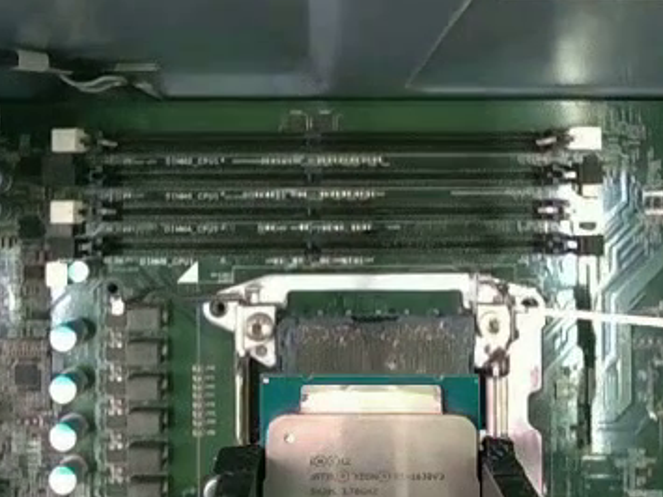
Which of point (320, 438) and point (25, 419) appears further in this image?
point (25, 419)

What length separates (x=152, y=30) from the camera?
15.1cm

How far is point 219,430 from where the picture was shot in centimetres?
22.7

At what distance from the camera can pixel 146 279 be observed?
22.5 centimetres

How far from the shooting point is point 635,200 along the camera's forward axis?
0.228 m

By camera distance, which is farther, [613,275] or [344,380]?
[613,275]

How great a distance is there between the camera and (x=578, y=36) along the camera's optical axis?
0.152 metres

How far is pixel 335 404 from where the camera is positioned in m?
0.154

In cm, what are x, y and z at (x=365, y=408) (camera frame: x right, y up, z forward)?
(0.7, -3.2, 15.5)

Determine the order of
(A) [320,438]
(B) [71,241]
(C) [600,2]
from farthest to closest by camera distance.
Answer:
(B) [71,241] > (A) [320,438] > (C) [600,2]

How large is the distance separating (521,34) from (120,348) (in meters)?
0.147

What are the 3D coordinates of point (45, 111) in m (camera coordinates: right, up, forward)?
(-0.087, 0.042, 0.222)

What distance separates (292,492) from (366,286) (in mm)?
84

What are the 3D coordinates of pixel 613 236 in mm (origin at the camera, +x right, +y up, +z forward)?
(87, 4, 228)

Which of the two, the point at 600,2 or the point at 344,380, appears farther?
the point at 344,380

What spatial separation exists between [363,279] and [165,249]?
0.198ft

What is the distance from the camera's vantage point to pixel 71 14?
138 mm

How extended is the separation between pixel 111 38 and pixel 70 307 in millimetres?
96

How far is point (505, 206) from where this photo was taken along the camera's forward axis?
0.735ft

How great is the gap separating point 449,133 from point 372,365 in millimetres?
73

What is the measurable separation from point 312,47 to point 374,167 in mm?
66

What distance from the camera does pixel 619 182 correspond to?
0.746ft

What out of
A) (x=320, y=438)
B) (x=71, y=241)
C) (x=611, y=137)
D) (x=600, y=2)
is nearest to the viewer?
(x=600, y=2)
